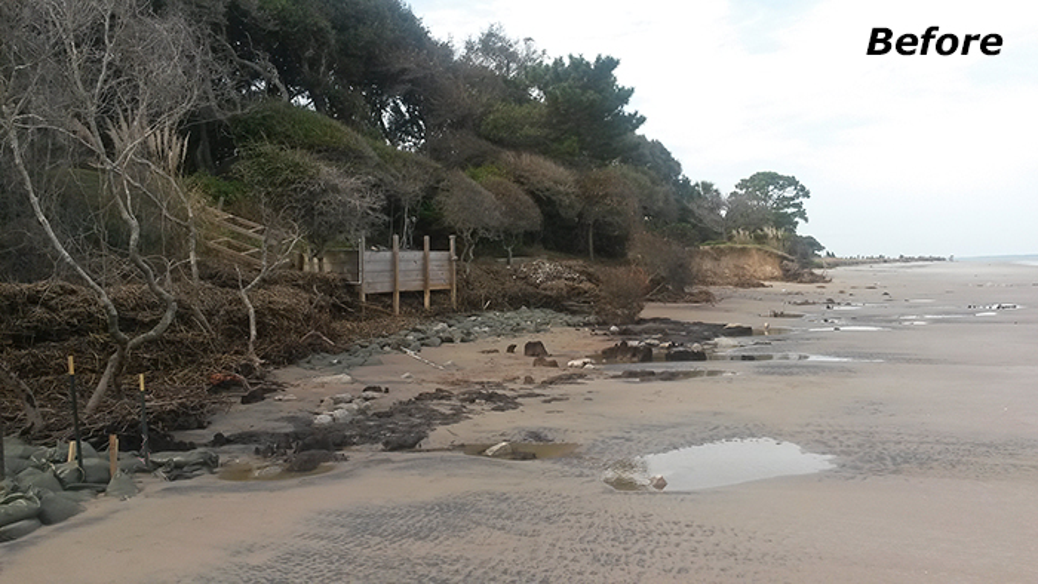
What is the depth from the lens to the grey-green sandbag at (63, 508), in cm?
535.2
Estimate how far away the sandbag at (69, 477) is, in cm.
596.5
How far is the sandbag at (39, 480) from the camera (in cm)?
577.3
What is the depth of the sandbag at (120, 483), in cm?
592.8
